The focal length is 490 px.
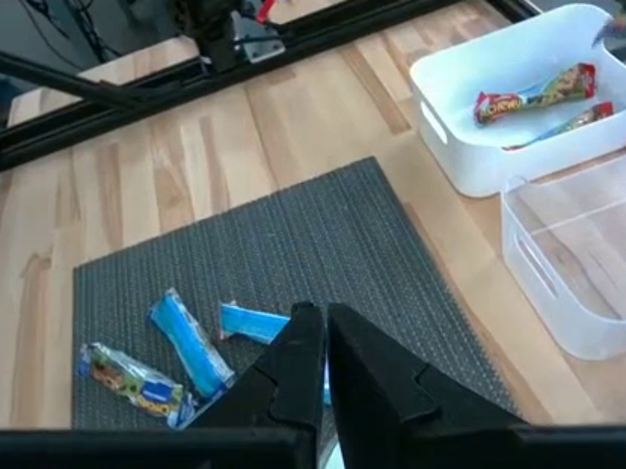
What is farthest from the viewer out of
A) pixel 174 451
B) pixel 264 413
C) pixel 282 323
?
pixel 282 323

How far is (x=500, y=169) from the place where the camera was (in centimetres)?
45.2

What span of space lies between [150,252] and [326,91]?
300 millimetres

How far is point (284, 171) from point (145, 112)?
25.0 centimetres

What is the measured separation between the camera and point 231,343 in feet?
1.435

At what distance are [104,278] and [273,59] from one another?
369mm

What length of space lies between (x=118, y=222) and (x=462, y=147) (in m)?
0.386

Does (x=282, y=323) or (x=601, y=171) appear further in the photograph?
(x=601, y=171)

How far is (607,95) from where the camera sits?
0.501 meters

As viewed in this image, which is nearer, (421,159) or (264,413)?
(264,413)

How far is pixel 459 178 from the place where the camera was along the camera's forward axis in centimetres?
47.6

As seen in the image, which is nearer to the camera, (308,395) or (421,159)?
(308,395)

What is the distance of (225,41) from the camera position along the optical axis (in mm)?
648

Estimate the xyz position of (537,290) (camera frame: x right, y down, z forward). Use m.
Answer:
(0.172, 0.043, 0.384)

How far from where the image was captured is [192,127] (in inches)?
25.38

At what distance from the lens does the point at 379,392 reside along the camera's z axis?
6.9cm

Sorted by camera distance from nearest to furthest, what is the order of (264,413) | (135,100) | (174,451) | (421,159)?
(174,451)
(264,413)
(421,159)
(135,100)

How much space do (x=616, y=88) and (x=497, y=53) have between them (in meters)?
0.116

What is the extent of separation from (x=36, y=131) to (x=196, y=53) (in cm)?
26.1

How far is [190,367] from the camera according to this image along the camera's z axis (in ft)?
1.360

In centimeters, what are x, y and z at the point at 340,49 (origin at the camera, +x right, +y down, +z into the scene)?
(3.6, -25.5, 68.2)

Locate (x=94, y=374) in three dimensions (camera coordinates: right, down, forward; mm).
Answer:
(-197, 126, 427)

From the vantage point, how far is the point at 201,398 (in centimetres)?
39.9
